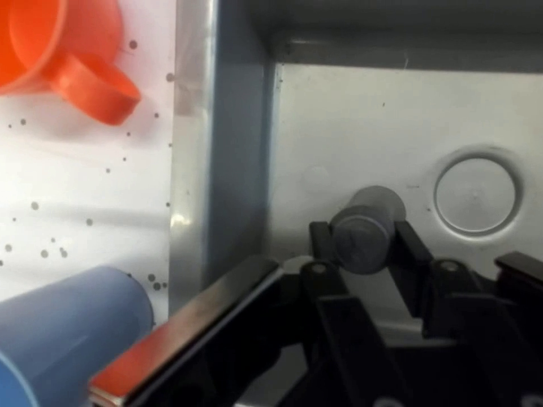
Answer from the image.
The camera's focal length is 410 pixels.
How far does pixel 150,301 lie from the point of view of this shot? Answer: 17.1 cm or so.
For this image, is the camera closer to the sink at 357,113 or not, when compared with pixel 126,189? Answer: no
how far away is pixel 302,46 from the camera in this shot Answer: Estimated at 20.3 cm.
